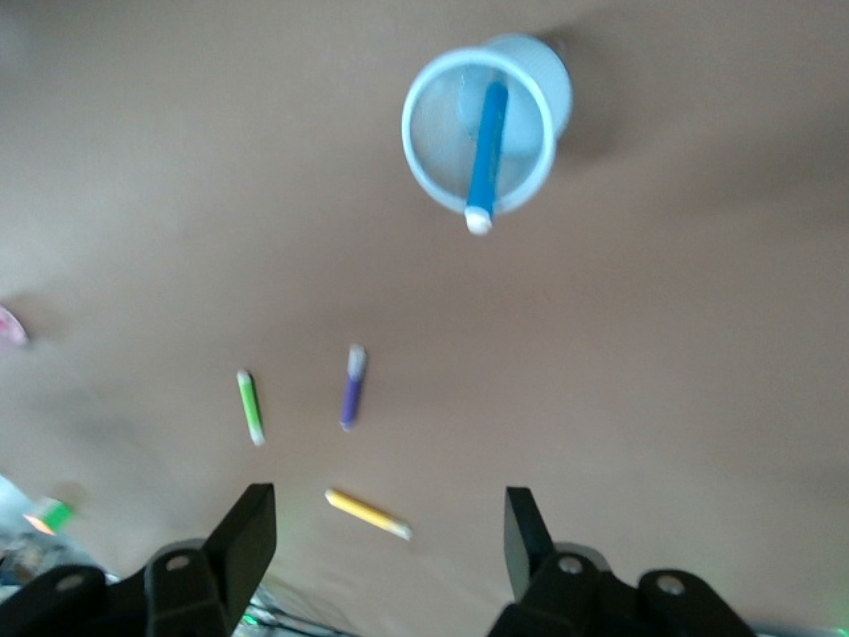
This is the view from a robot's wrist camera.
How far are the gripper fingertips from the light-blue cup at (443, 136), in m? Close to 0.261 metres.
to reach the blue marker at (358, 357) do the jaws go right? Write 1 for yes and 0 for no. 0
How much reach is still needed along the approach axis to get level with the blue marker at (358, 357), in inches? 16.0 inches forward.
